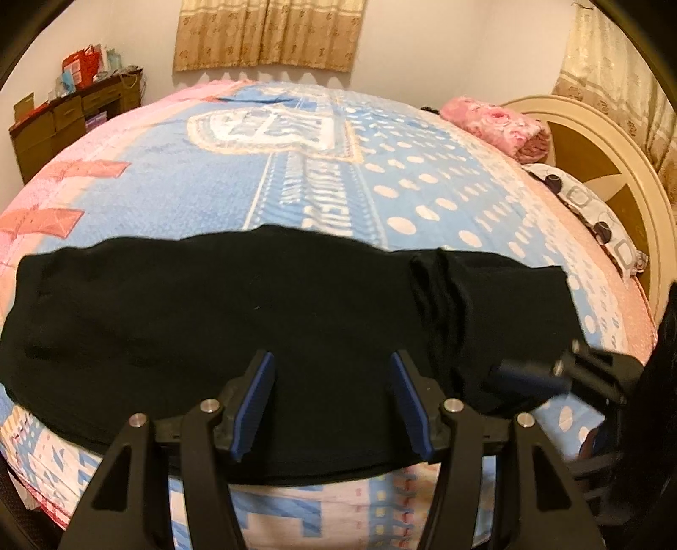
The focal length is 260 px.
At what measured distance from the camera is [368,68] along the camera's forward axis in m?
1.532

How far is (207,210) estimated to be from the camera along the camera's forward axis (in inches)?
8.67

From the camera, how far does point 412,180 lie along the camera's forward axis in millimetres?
346

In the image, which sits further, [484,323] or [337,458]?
[484,323]

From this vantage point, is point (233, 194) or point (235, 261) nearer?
point (235, 261)

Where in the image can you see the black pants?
[220,305]

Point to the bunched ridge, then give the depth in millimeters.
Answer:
(440, 305), 164 millimeters

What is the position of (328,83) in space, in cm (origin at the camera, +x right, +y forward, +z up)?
(-2.0, 164.3, 170.4)

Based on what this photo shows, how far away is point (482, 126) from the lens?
902 millimetres

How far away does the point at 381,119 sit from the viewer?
61.7 cm

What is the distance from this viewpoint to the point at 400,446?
120mm

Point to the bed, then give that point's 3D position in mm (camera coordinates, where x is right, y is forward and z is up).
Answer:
[296, 178], at (-39, 278, 128)

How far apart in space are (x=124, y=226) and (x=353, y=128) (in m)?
0.477

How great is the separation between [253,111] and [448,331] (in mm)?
566

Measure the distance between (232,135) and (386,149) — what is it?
27.2cm

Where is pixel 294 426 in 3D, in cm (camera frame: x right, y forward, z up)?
(-1.8, 11.7, -6.9)

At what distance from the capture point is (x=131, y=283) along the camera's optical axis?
13.1 cm

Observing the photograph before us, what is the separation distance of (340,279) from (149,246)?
0.136 meters

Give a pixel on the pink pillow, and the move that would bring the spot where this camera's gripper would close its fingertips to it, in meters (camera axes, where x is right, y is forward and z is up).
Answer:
(495, 127), offset (0.779, 0.727, 0.798)

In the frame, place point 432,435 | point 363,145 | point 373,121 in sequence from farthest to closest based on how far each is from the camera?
point 373,121 > point 363,145 > point 432,435

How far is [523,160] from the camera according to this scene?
0.841m
